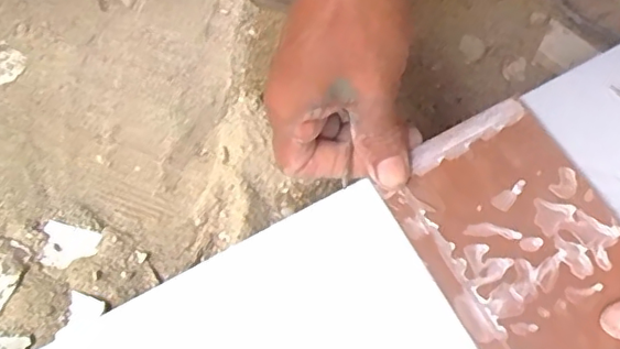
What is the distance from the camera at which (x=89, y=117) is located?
0.411 meters

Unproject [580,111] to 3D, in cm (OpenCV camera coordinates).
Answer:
(15.3, -3.6, 35.3)

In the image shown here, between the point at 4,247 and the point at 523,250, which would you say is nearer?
the point at 523,250

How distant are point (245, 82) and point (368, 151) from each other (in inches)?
5.77

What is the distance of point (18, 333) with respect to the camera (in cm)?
36.5

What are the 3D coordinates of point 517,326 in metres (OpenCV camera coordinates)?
(0.099, 0.072, 0.299)

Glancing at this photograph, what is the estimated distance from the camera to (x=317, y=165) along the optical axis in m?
0.333

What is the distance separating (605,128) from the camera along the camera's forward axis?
1.149 feet

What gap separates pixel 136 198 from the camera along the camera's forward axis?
1.336ft

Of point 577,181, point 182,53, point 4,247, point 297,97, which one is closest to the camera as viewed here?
point 297,97

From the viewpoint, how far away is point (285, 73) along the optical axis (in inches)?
11.67

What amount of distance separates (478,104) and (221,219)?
20.0 cm

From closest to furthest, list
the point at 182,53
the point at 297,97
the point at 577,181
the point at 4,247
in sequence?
1. the point at 297,97
2. the point at 577,181
3. the point at 4,247
4. the point at 182,53

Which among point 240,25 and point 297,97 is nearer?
point 297,97

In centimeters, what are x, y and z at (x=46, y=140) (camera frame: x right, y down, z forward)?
(-17.3, -2.2, 40.6)

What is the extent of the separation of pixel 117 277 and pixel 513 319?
23.4cm

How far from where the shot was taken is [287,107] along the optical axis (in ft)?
0.990

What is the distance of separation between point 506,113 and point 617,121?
0.066 m

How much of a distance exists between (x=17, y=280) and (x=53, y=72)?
0.139 meters

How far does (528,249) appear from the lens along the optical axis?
12.37 inches

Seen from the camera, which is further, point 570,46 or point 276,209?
point 570,46

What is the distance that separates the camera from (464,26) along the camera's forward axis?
18.50 inches
